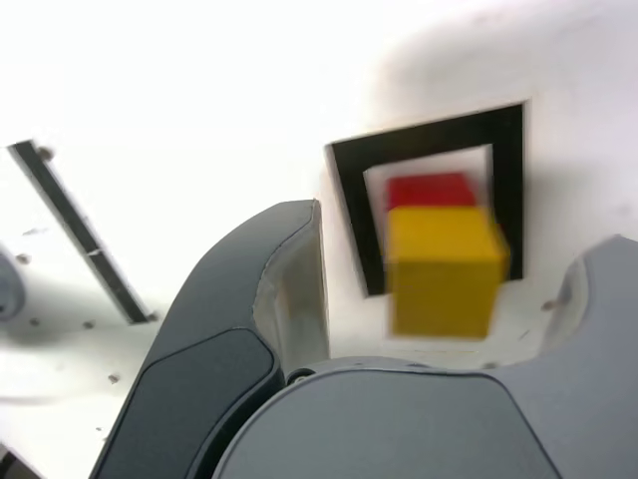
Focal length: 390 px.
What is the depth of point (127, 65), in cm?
19.8
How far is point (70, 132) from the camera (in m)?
0.22
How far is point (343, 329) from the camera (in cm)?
27.5
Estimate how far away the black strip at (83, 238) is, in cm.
26.5
